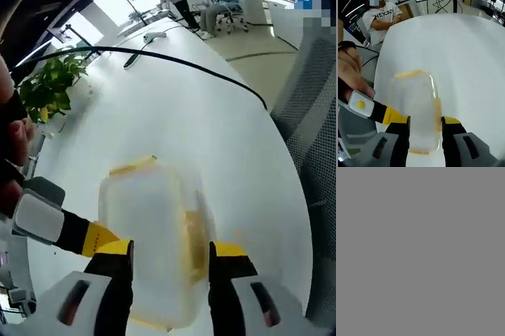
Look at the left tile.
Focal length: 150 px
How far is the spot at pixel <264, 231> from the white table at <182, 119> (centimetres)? 21.6cm
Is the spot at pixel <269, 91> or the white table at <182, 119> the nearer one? the white table at <182, 119>
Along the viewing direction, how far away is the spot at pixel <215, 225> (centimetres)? 16.6cm
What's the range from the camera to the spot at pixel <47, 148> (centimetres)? 69.0cm
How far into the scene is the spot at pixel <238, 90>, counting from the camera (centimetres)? 22.2cm
